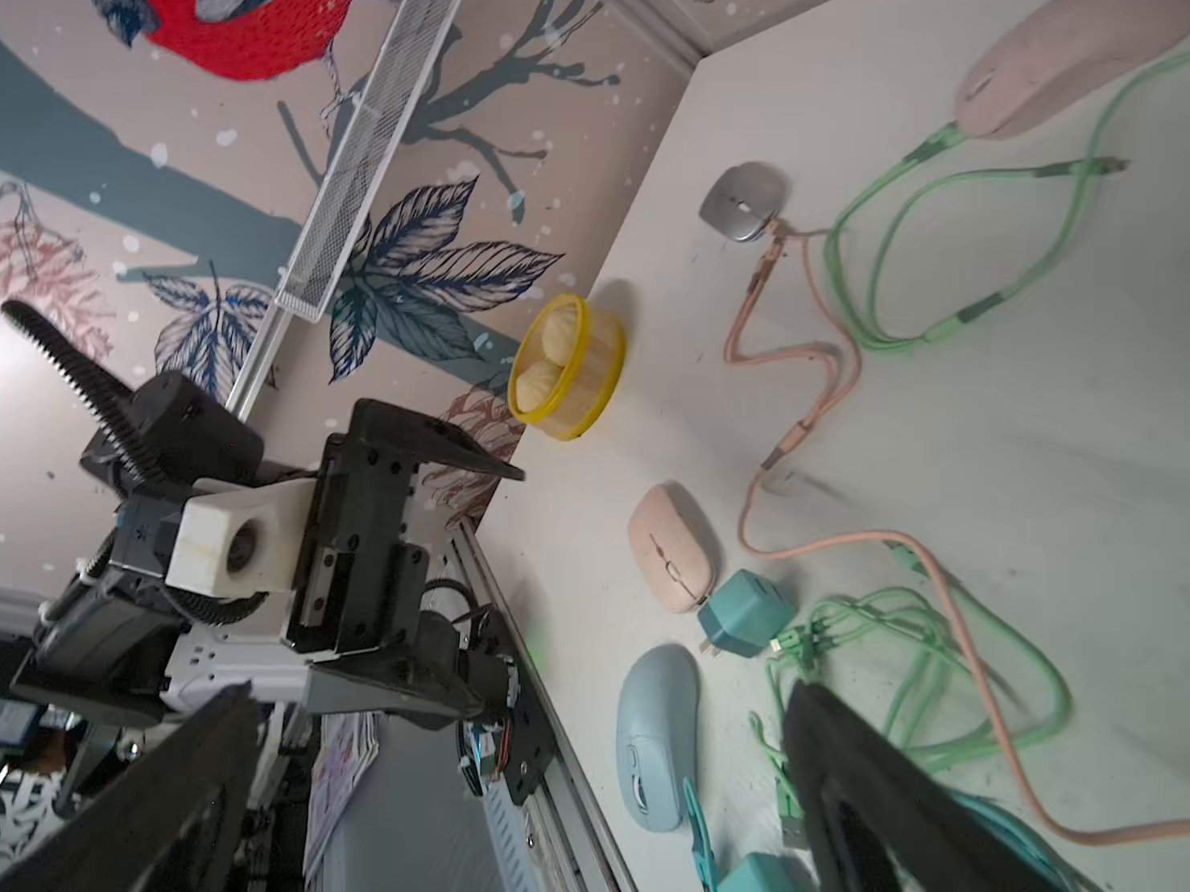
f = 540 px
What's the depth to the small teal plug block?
34.1 centimeters
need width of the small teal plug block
5.3 centimeters
